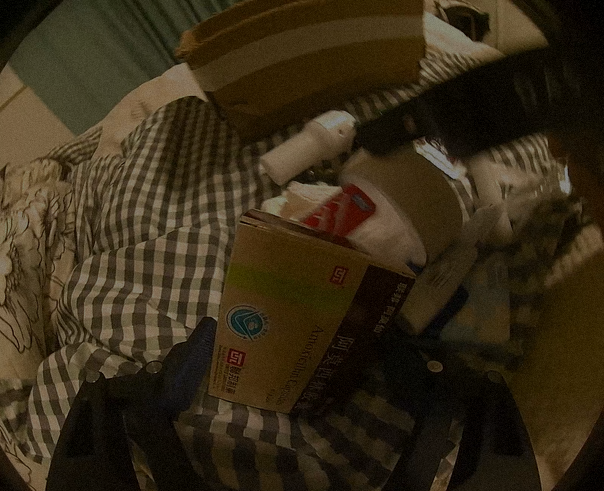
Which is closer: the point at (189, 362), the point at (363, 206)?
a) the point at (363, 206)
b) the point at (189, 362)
b)
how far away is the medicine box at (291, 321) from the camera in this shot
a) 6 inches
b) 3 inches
b)
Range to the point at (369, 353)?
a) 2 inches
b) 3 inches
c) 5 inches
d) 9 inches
b)
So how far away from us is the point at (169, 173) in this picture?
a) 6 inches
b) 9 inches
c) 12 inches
b)
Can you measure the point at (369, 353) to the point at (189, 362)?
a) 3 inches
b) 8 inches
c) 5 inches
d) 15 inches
a)
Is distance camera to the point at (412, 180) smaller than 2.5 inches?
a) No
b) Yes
a)
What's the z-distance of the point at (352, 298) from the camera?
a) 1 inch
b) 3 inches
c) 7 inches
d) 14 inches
b)
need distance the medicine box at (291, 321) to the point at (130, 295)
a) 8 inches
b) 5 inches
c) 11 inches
b)
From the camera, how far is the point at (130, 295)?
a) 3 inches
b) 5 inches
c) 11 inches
b)
